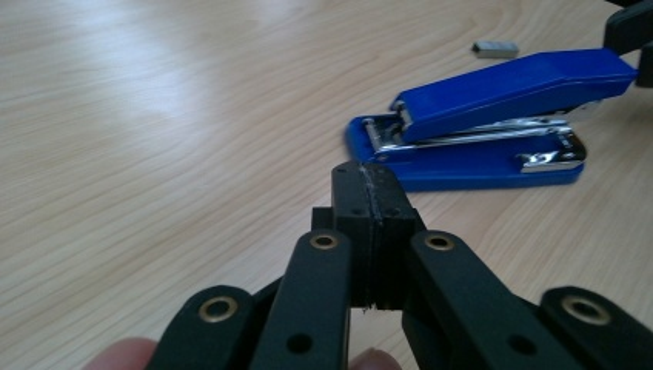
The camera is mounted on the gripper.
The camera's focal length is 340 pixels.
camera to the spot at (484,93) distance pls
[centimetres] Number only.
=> 15.5
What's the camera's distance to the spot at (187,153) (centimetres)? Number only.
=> 17.4
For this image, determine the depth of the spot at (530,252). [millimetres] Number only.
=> 158
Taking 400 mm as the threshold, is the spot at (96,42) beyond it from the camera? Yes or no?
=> No
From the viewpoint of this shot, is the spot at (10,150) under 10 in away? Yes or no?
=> Yes
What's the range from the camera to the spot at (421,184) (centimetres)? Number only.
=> 17.0
